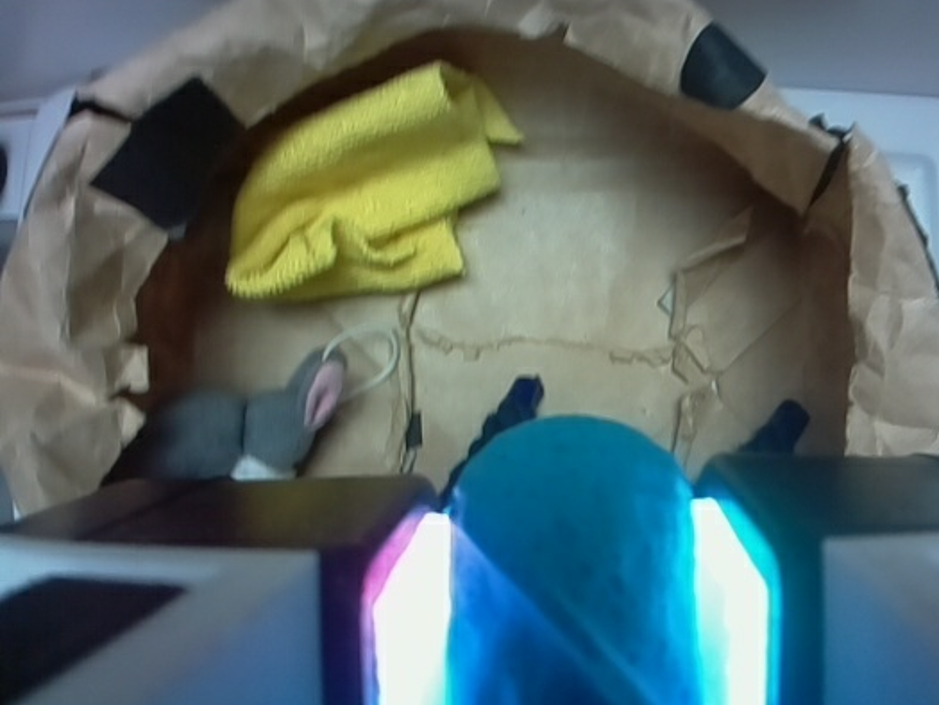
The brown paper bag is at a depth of 23.6 cm.
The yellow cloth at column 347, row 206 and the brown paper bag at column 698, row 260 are 13.6 cm apart.
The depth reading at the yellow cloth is 21.2 cm.
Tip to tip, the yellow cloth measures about 11.4 cm.
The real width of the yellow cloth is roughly 7.1 cm.
